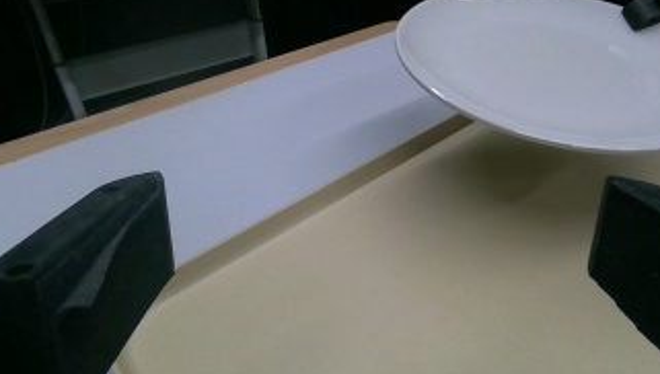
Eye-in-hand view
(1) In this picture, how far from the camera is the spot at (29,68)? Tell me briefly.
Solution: The camera depth at the spot at (29,68) is 59.4 inches.
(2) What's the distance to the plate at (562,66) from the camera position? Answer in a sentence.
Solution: The estimated depth of the plate at (562,66) from the camera is 11.9 inches.
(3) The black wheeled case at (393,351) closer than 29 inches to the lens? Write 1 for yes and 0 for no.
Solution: I don't see a black wheeled case.
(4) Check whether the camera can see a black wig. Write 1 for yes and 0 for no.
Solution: 0
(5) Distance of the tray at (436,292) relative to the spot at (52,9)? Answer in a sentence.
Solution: The distance of the spot at (52,9) from the tray at (436,292) is about 67.6 inches.
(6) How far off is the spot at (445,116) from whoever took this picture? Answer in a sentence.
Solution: The spot at (445,116) has a depth from the camera of 16.4 inches.
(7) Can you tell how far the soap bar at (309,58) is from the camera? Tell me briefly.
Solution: I can't find the soap bar in this picture.
